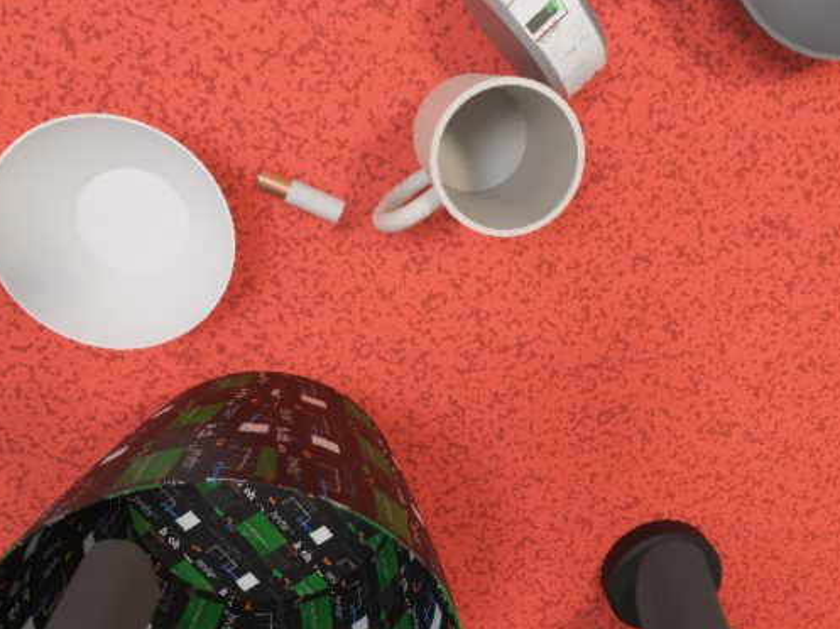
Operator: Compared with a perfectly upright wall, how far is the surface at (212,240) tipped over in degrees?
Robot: 39°.
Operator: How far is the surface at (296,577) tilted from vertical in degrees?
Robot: 90°.
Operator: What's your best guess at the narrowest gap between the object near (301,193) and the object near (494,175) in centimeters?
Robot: 3 cm.
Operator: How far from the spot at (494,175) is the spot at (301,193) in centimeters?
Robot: 11 cm.
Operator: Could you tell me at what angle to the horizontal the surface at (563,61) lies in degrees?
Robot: 29°.
